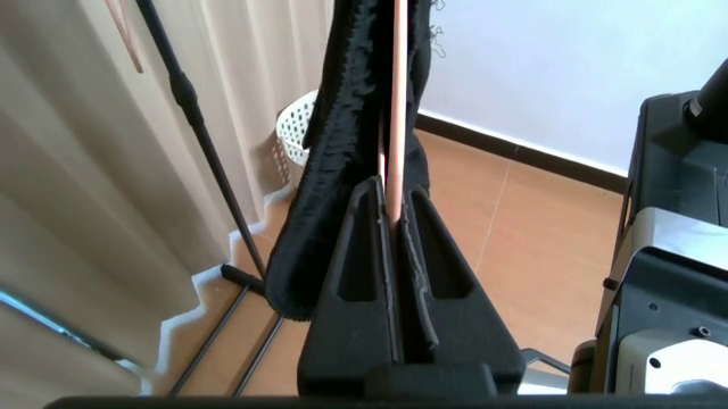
From the camera's viewpoint, the closer of the surface at <698, 74> and the surface at <695, 315> is the surface at <695, 315>.
From the lens, the surface at <579, 306> is about 121.2 cm away.
The camera is separated from the surface at <207, 90> by 90.5 cm.
The surface at <633, 59> lies at roughly 115.7 cm from the camera.
